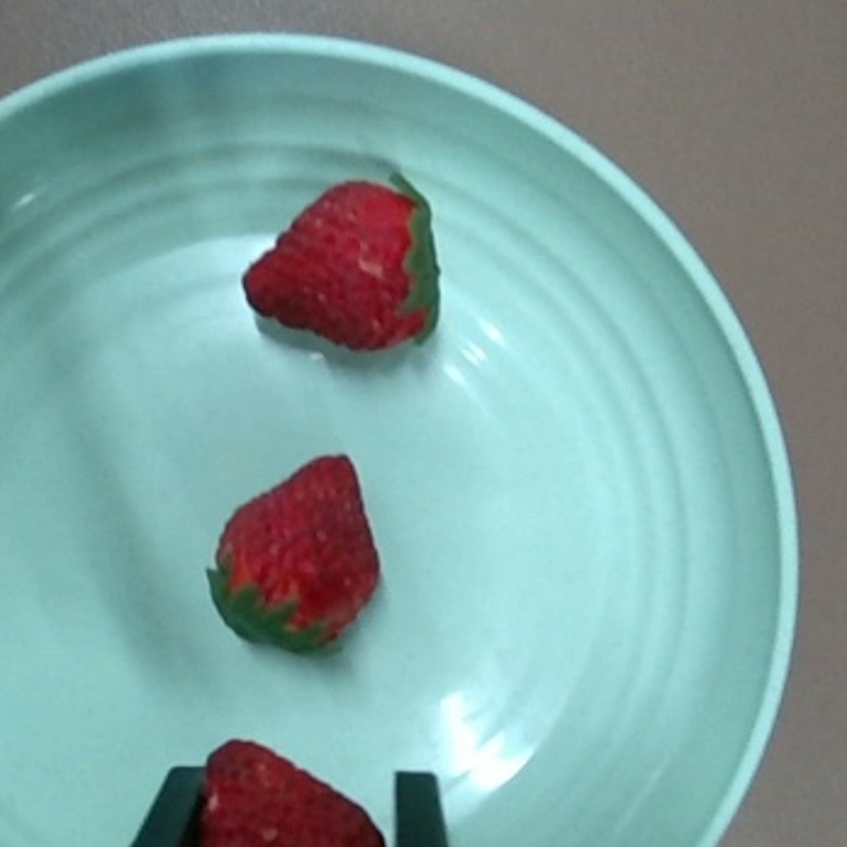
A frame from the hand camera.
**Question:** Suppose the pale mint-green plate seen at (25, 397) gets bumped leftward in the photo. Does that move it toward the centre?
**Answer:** no

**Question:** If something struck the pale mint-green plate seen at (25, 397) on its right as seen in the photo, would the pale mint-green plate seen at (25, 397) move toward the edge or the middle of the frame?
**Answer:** the edge

